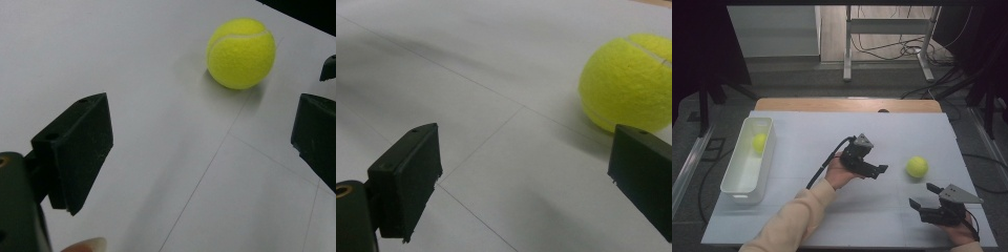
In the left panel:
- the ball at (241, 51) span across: 6.4 cm.
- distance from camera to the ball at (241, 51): 19.7 cm.
